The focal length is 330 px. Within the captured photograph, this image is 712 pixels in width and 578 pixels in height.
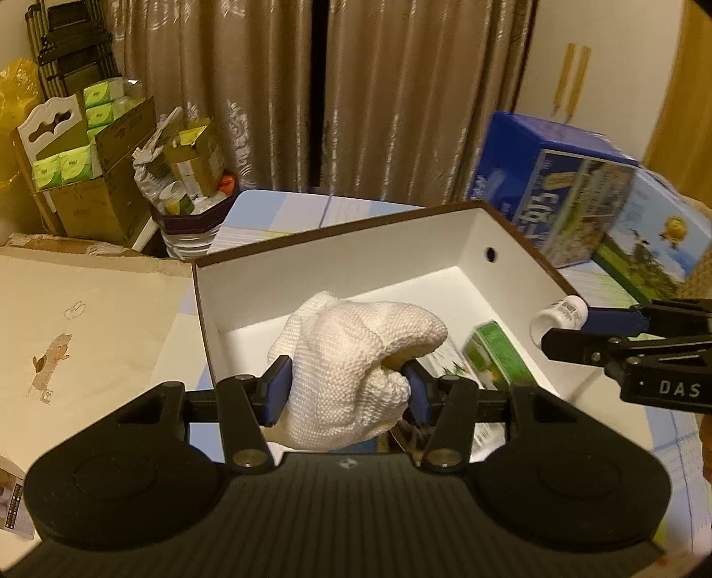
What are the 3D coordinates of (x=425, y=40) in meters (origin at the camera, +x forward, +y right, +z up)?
(1.007, 0.294, 0.934)

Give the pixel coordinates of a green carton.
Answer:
[496,356]

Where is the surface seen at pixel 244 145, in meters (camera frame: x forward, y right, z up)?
(1.440, -0.499, 0.654)

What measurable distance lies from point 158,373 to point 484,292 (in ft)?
1.363

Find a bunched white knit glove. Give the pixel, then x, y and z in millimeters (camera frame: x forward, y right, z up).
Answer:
[352, 356], at (117, 1, -26)

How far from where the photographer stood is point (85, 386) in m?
0.523

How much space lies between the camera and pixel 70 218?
0.769m

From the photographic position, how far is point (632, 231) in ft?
1.391

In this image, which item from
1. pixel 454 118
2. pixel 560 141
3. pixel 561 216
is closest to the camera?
pixel 560 141

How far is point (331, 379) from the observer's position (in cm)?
11.5

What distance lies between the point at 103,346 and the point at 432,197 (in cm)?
140.4

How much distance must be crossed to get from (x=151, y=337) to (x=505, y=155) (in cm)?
74.4

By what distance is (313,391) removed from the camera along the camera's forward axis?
4.61 inches

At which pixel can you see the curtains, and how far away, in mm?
[356,98], 1214 mm

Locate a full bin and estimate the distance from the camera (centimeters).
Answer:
[187, 209], 86.9 centimeters

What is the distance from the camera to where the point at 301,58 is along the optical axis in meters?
1.061

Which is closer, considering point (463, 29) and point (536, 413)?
point (536, 413)

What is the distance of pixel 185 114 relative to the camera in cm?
127.3

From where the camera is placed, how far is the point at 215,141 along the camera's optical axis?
2.966 feet

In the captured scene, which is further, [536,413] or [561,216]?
[561,216]

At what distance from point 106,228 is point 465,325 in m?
1.015
